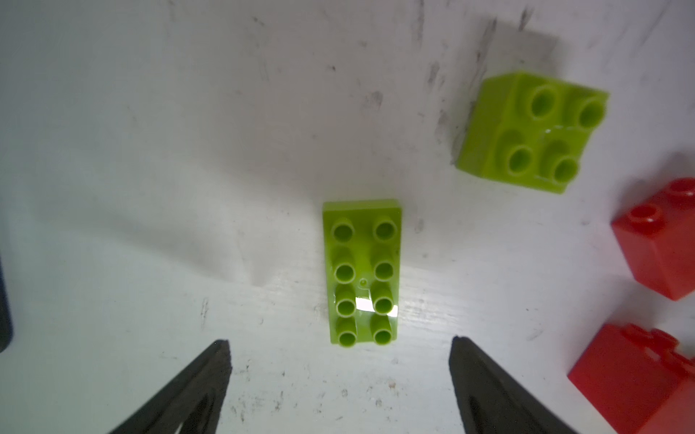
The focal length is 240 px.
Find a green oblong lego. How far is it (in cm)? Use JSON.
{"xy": [363, 272], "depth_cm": 10.3}
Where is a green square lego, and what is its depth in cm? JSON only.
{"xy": [530, 131], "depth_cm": 8.0}
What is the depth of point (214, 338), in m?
0.12
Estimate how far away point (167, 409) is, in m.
0.06
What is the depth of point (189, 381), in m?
0.07
